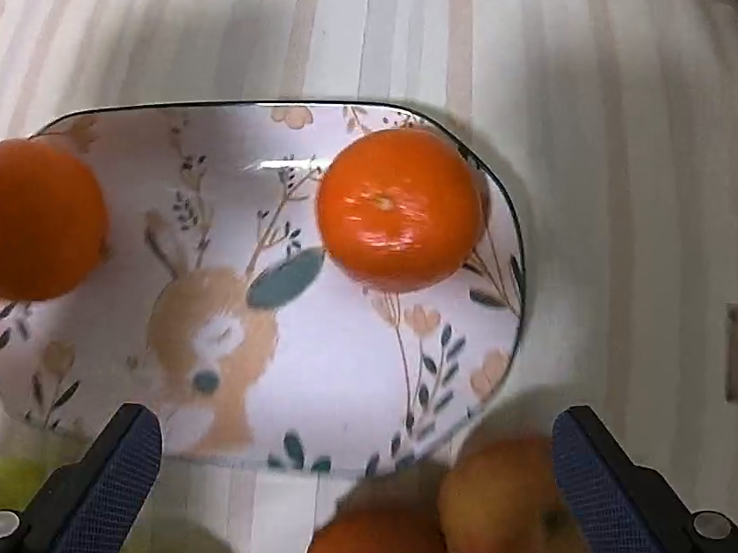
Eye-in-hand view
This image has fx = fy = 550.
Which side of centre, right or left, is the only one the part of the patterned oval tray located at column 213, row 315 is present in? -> left
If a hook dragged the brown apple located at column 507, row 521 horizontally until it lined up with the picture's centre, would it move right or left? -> left
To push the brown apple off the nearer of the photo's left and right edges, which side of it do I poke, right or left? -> left
